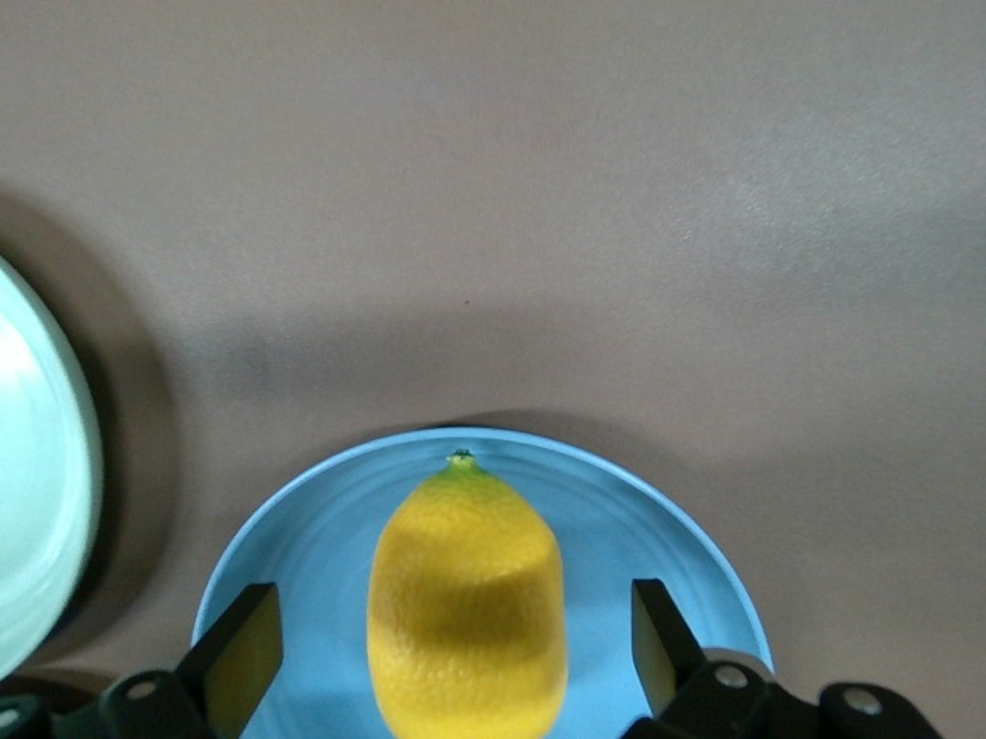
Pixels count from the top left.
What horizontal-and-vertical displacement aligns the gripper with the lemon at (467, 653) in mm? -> 3 to the right; 10 down
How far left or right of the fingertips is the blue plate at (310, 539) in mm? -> 52 to the left
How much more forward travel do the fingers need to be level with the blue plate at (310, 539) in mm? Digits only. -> 37
